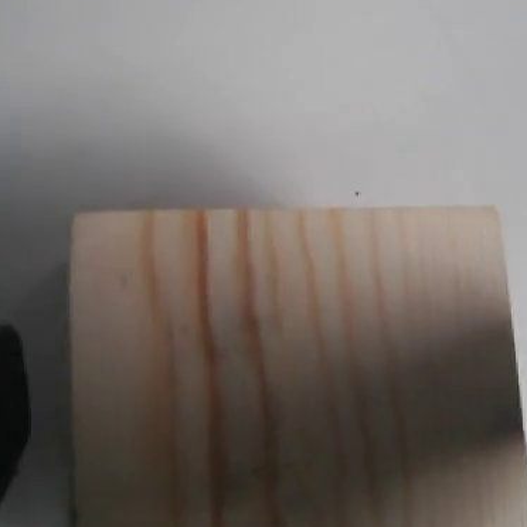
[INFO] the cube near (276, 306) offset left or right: left by 0.6cm
